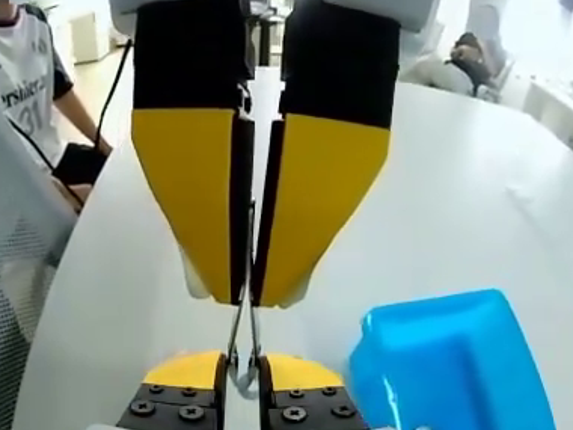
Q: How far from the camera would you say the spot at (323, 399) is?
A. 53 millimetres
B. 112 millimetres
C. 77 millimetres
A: C
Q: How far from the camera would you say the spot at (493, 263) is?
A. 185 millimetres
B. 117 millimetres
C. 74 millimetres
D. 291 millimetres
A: D
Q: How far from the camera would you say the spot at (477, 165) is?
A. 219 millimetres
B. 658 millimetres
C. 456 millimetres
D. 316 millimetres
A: C
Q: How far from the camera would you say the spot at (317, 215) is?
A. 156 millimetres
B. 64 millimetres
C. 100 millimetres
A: B
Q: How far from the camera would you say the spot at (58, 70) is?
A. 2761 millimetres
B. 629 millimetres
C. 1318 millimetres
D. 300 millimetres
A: B
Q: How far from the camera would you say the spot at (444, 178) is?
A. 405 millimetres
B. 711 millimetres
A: A
